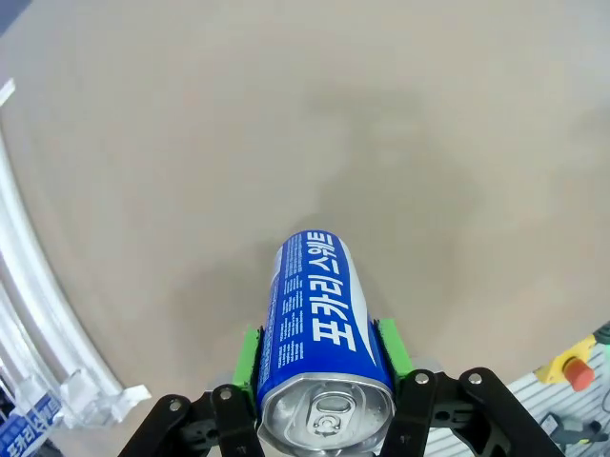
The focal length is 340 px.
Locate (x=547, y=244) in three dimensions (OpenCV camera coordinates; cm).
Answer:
(20.5, -0.1, 25.1)

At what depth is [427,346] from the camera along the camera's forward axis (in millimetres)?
282

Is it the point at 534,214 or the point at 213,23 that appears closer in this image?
the point at 213,23

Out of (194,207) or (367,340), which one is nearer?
(367,340)

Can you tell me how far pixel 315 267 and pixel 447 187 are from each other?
145 mm

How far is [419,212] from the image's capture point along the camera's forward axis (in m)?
0.252

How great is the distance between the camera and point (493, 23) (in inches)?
8.19

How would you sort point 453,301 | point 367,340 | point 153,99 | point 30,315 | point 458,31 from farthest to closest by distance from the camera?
point 30,315, point 453,301, point 153,99, point 458,31, point 367,340

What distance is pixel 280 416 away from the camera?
0.106m

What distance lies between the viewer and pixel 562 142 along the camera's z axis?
0.748 feet

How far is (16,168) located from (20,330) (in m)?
0.199

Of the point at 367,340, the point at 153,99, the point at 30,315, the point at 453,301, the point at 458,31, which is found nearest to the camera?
the point at 367,340

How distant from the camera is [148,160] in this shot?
0.253 m

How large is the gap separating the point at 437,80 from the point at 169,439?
0.267 meters

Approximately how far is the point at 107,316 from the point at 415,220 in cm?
29.7

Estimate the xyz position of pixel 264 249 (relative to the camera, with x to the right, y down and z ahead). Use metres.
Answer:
(-0.037, 0.003, 0.267)

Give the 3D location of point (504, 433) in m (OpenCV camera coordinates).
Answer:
(0.053, 0.052, 0.074)

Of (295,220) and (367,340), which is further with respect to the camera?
(295,220)

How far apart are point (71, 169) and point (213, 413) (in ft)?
0.913

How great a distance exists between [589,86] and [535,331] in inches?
9.29

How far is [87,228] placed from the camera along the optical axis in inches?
10.70

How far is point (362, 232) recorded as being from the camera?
0.259 metres

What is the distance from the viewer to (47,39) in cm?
22.5
